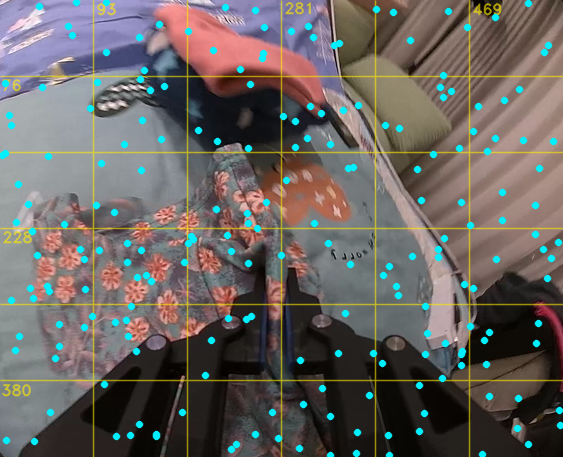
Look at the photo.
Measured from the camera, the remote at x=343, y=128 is 55 centimetres away.
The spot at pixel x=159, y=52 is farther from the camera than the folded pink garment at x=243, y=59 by 6 centimetres.
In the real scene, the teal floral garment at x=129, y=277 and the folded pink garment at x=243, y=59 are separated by 20 centimetres, point to point.
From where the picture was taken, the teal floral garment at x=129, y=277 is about 12 centimetres away.
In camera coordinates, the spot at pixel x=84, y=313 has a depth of 10 centimetres.
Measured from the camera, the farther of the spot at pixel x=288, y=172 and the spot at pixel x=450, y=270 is the spot at pixel x=450, y=270.
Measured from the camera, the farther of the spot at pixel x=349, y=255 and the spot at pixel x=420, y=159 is the spot at pixel x=420, y=159.
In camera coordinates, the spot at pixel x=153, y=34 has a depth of 25 centimetres.
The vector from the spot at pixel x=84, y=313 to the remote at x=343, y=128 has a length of 61 centimetres.
